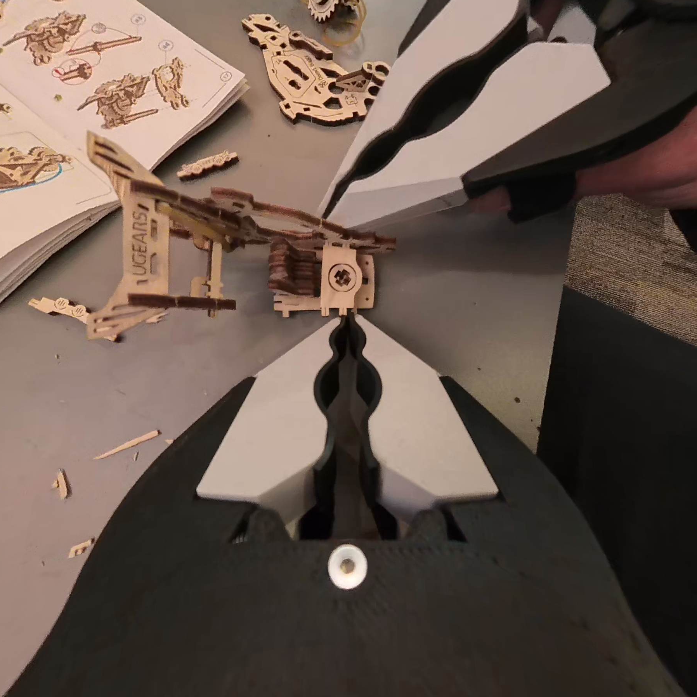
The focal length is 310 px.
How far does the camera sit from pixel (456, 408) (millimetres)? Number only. 84
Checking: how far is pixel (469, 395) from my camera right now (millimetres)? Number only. 88
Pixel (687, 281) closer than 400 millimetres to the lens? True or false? False
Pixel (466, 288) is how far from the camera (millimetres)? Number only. 165
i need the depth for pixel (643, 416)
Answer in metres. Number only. 0.160
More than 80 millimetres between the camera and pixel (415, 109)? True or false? True
